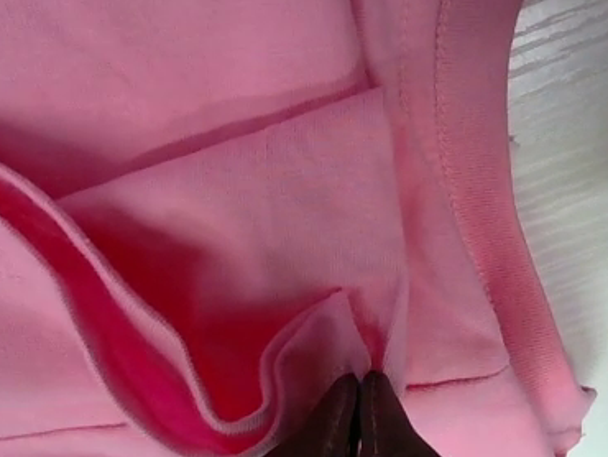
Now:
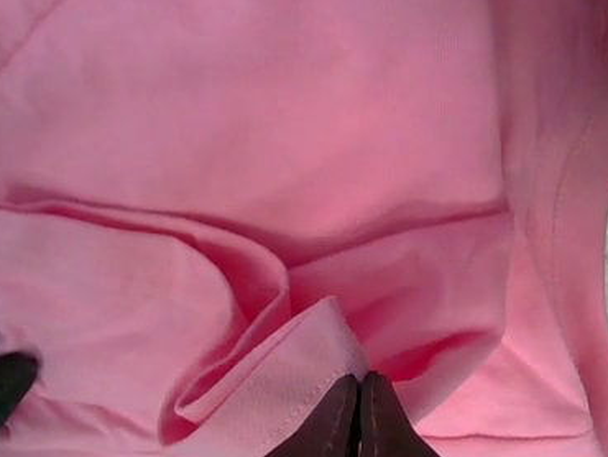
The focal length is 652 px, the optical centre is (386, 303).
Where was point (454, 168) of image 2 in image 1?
[278, 14]
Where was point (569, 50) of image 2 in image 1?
out of view
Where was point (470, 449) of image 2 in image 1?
hidden
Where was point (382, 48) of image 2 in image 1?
out of view
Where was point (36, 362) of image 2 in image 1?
out of view
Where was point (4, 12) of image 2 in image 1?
out of view
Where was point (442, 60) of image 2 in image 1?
out of view
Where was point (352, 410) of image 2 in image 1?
on the gripper
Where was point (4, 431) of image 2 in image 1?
out of view
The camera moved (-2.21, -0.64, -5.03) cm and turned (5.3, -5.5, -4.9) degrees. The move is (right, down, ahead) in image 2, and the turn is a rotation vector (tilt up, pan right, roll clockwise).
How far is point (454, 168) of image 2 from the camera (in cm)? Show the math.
In image 1: (278, 14)
Lens distortion: small
Without the rotation = (278, 14) rotated by (-5.3, 5.5, 4.9) degrees = (365, 81)
Shift in x = 365 - 454 = -89 px
Pixels from centre = 365 - 386 = -21 px
Depth = (focal length * move right - pixels from centre * move ahead) / shift = (652 * (-2.21) - (-21) * (-5.03)) / (-89) = (-1440.92 - 105.63) / (-89) = -1546.55 / (-89) = 17.4 cm
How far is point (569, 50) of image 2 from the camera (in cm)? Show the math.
In image 1: out of view, so can't triangulate
Depth by eye ≈ 15.7 cm
